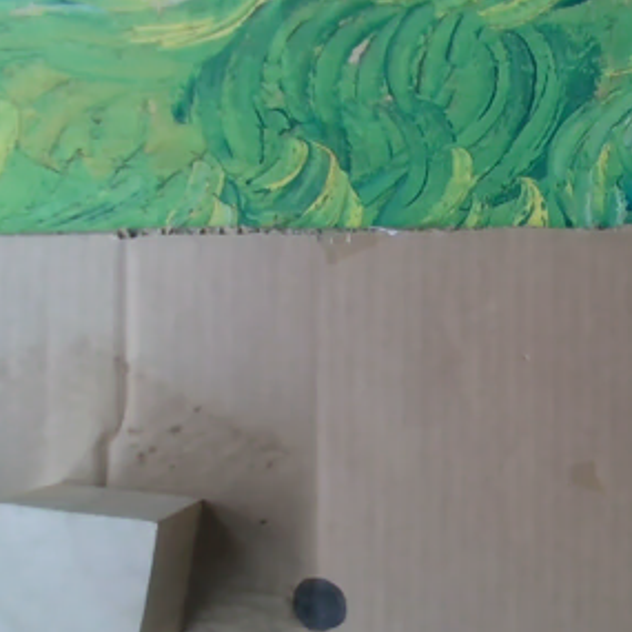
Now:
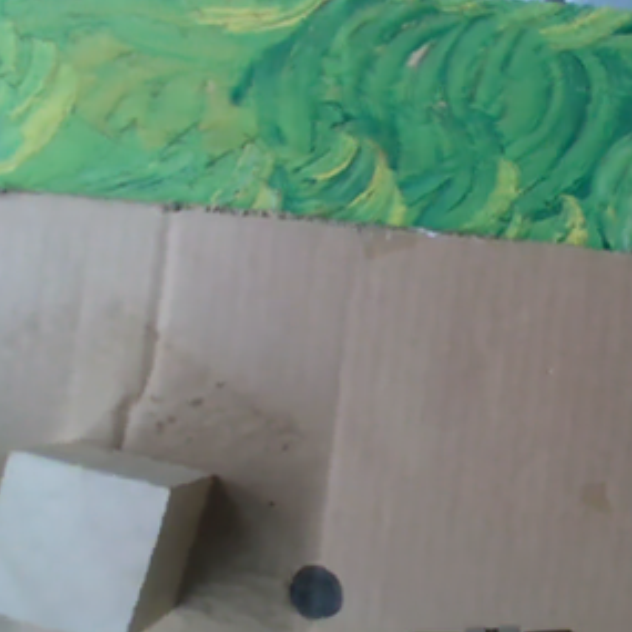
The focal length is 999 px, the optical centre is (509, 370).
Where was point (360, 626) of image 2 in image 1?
out of view
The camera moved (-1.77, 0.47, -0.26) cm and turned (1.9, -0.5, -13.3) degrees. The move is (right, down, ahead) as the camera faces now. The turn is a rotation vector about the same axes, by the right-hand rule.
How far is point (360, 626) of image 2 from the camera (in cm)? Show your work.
Same point in image 1: out of view, so can't triangulate
Estimated depth ≈ 41.7 cm
